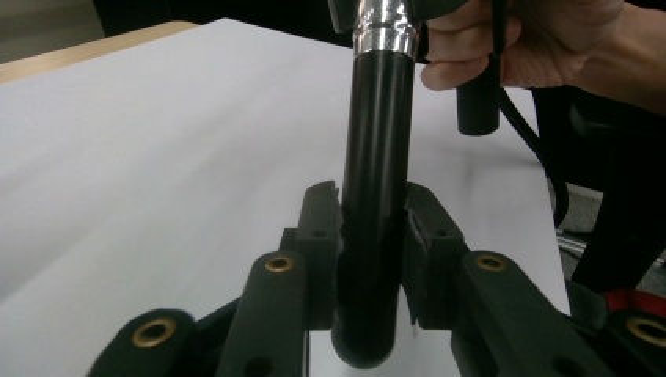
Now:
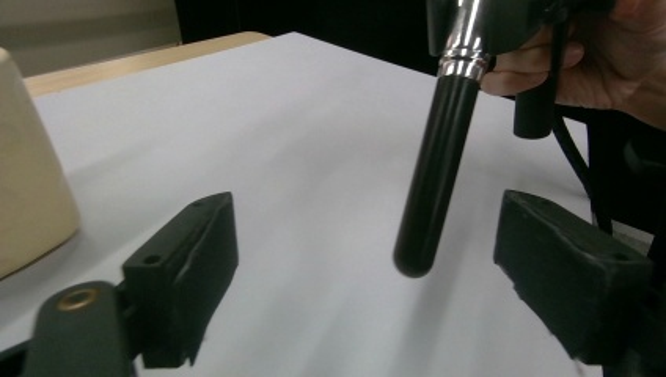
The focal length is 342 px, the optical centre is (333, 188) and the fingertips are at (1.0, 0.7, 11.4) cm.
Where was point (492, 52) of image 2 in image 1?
[420, 17]
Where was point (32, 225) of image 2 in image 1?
out of view
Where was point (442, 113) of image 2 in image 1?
[369, 99]
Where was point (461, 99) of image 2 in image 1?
[392, 79]
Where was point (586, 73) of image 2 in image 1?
[535, 51]
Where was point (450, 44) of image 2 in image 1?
[362, 12]
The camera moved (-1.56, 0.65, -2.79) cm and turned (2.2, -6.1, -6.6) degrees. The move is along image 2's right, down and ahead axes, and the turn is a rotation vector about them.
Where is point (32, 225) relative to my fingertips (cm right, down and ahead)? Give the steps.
In image 1: out of view, so can't triangulate
Depth by eye ≈ 17.7 cm
Right of the camera ≈ -15.8 cm
Down from the camera ≈ 1.9 cm
From the fingertips = (right, down, depth) - fingertips = (-15.8, 1.9, 17.7) - (1.0, 0.7, 11.4) = (-16.8, 1.2, 6.3) cm
Between the fingers? no
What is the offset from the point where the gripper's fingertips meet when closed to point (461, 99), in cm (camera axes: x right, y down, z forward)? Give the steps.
In image 1: (392, 79)
Lens distortion: small
Without the rotation = (392, 79) rotated by (-2.2, 6.1, 6.6) degrees = (441, 100)
Shift in x = 441 - 461 = -20 px
Pixels from centre = 441 - 333 = 108 px
Depth = (focal length × move right - pixels from centre × move ahead) / shift = (342 × (-1.56) - 108 × (-2.79)) / (-20) = (-533.52 - (-301.32)) / (-20) = -232.2 / (-20) = 11.6 cm
Right of the camera = (x - centre x) × depth / focal length = (461 - 333) × 11.6 / 342 = 4.3 cm
Down from the camera = (y - centre y) × depth / focal length = (99 - 188) × 11.6 / 342 = -3.0 cm
From the fingertips = (right, down, depth) - fingertips = (4.3, -3.0, 11.6) - (1.0, 0.7, 11.4) = (3.3, -3.7, 0.2) cm
Between the fingers? no
